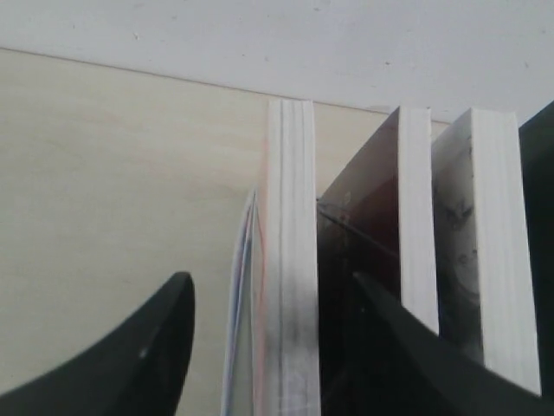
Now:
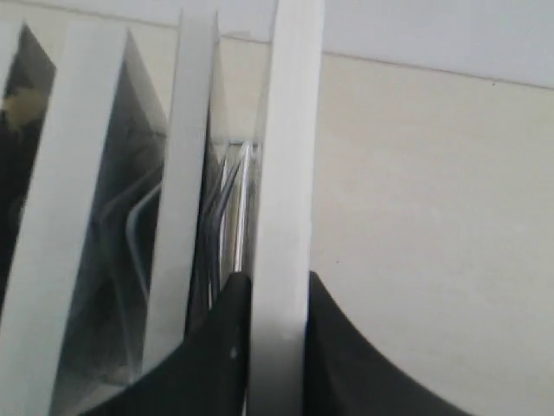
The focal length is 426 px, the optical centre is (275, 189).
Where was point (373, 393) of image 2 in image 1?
on the gripper
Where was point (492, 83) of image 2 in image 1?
out of view
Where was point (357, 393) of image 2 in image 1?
on the gripper
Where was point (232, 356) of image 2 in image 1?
on the gripper
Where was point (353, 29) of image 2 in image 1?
[498, 102]
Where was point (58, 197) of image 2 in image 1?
[507, 250]
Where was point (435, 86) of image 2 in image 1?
out of view
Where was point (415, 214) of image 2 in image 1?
out of view
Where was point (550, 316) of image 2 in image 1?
out of view
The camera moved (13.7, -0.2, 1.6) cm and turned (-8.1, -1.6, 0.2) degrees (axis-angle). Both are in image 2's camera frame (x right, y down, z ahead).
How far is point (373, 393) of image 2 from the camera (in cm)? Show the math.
In image 1: it moves with the camera, so can't triangulate
Depth ≈ 6.6 cm
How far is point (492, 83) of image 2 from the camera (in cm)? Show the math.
In image 1: out of view, so can't triangulate
Depth ≈ 35.6 cm
